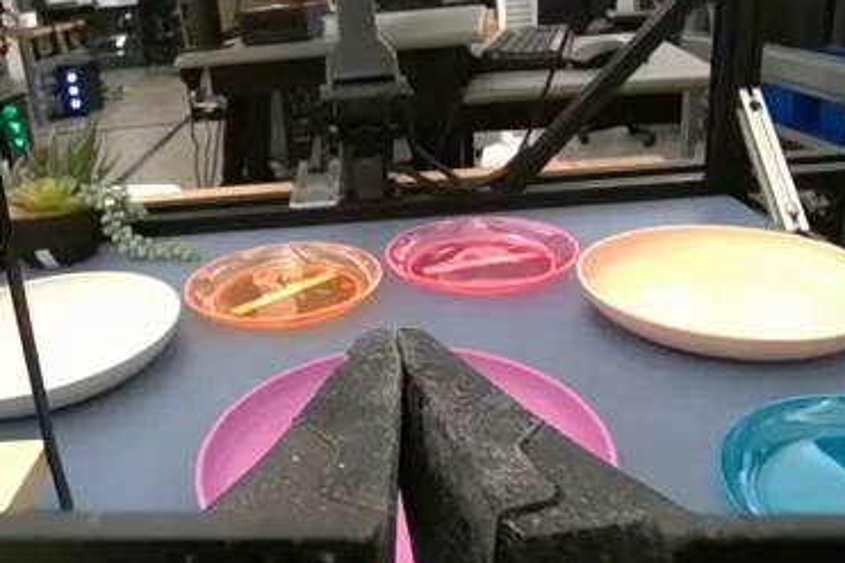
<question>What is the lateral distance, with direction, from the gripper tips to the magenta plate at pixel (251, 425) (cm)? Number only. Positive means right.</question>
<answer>-5</answer>
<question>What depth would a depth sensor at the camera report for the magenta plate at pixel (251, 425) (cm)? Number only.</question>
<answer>39</answer>
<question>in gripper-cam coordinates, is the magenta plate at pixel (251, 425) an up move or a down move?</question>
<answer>down</answer>
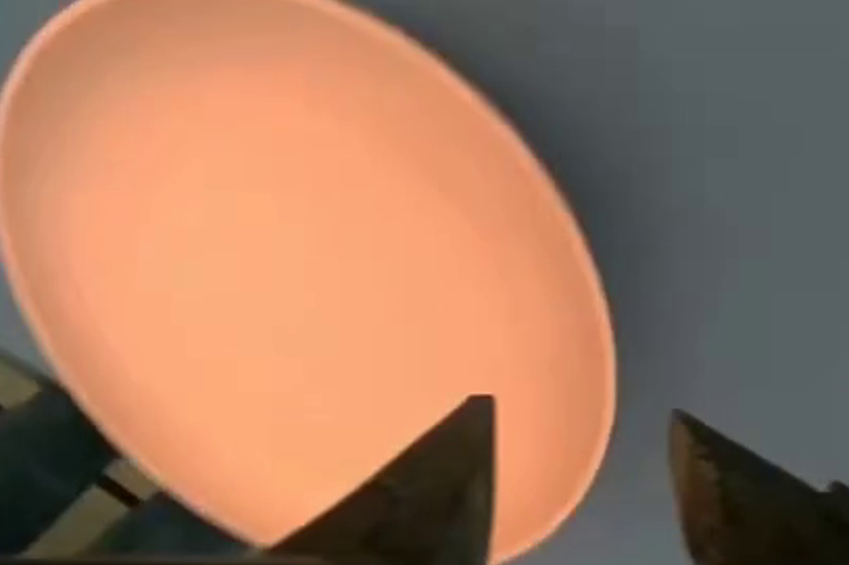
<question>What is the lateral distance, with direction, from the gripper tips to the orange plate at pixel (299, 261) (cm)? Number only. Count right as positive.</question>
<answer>-8</answer>
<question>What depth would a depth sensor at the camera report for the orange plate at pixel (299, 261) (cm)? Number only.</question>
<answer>21</answer>
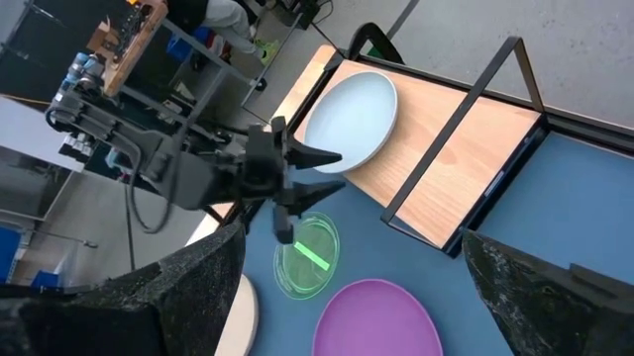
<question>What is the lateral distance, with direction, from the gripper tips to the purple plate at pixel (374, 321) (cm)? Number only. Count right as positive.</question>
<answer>+7</answer>
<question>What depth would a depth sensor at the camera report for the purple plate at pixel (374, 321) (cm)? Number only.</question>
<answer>44</answer>
